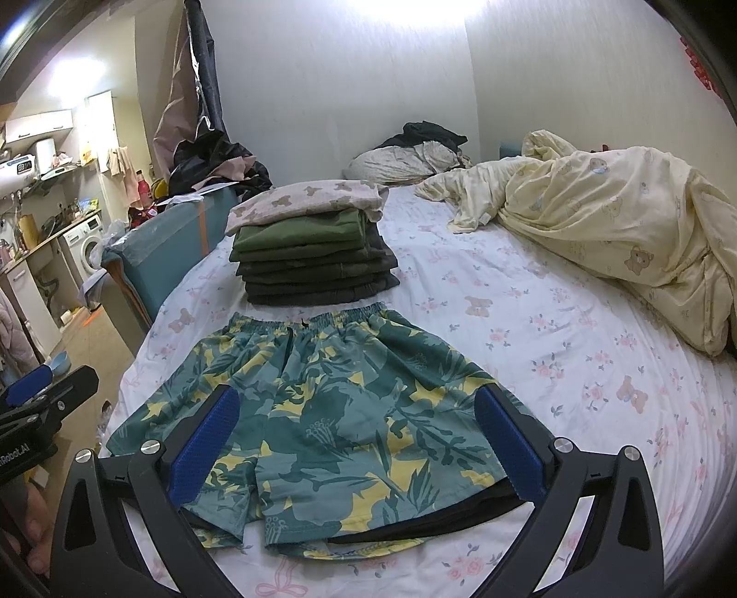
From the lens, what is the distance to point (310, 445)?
0.971 ft

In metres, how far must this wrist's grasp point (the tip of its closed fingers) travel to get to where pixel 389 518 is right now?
0.182

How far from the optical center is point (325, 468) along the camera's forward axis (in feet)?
0.855

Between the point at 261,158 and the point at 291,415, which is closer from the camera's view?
the point at 291,415

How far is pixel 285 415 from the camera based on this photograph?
1.094 feet

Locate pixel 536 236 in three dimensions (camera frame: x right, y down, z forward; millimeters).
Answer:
(456, -178, 602)

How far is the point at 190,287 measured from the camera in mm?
623

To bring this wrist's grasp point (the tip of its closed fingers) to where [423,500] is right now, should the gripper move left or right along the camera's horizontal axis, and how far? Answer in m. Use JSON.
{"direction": "right", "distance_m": 0.064}

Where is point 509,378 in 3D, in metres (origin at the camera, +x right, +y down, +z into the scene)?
(0.203, 0.096, 0.331)

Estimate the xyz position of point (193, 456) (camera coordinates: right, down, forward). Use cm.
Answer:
(-5.2, 4.7, 6.9)

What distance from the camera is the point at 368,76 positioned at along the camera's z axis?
122.9 centimetres

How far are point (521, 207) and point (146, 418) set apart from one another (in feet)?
2.978

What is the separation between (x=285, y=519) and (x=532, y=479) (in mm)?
244

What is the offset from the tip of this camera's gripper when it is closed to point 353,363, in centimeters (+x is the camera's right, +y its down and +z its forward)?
(-0.8, 4.7, 28.6)

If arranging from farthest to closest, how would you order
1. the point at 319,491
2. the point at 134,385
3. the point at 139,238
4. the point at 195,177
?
the point at 195,177 > the point at 139,238 > the point at 134,385 > the point at 319,491

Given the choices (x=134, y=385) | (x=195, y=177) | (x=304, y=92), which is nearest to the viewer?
(x=134, y=385)

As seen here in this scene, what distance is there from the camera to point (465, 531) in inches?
7.57

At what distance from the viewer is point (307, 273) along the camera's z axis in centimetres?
52.2

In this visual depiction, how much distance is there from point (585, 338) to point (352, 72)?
66.15 inches

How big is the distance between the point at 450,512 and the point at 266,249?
1.619 feet

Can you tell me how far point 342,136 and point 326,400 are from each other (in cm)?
154.3

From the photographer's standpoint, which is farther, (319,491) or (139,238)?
(139,238)

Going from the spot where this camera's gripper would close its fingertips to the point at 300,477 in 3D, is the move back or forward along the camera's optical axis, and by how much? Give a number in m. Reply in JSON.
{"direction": "forward", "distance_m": 0.118}

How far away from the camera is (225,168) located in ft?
3.369

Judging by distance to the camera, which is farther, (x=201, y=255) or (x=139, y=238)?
(x=201, y=255)

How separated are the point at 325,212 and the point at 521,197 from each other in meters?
0.507

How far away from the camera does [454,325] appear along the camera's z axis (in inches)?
17.34
